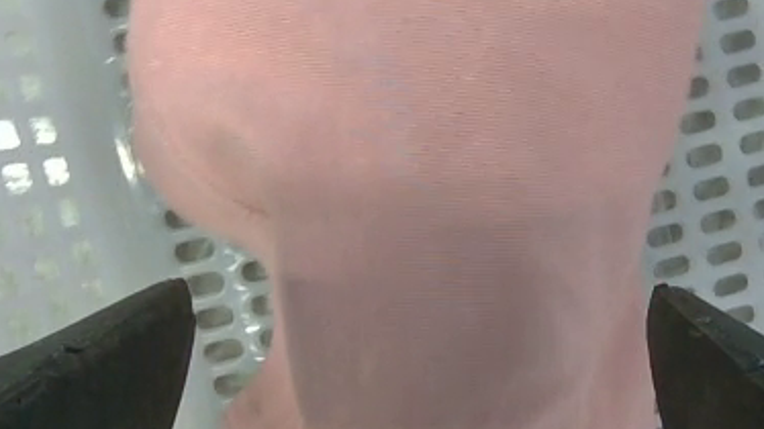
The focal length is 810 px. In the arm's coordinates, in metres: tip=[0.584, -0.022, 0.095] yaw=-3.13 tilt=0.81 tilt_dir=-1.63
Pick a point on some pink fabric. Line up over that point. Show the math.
Pink fabric: pixel (413, 41)
Going straight down, the gripper lands at: (415, 299)
Error right in the picture ~ 0.001 m
Error up in the picture ~ 0.049 m
Picture right, in the arm's axes = (cos(yaw), sin(yaw)) = (cos(-3.13), sin(-3.13)) = (-1.000, -0.012)
Picture up, in the arm's axes = (-sin(yaw), cos(yaw)) = (0.012, -1.000)
Move = error right * picture right + error up * picture up = 0.001 * (-1.000, -0.012) + 0.049 * (0.012, -1.000) = (0.000, -0.049) m
New position = tip + move = (0.584, -0.022) + (0.000, -0.049) = (0.584, -0.071) m
Length of the move = sqrt(0.000**2 + (-0.049)**2) = 0.049 m
Already lined up (within 0.02 m)? 0.049 >= 0.02, so no
